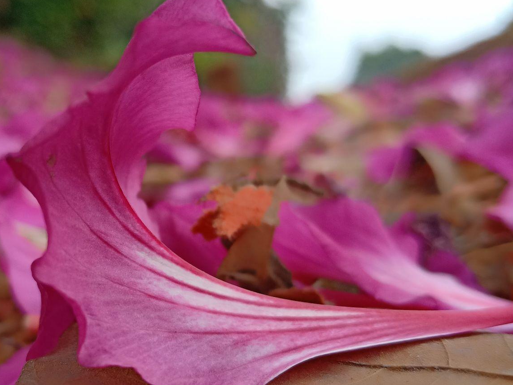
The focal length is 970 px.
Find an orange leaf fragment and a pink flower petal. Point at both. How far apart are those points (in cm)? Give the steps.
Orange leaf fragment: pixel (234, 210), depth ≈ 16.2 cm
Pink flower petal: pixel (367, 256), depth ≈ 17.2 cm
Difference in the image plane ≈ 2.6 cm
Depth difference = 17.2 − 16.2 = 1.0 cm
Distance = √(difference in the image plane² + depth difference²) = √(2.6² + 1.0²) = 2.8 cm
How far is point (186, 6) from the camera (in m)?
0.123
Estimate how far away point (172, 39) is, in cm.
12.2
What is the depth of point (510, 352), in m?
0.140
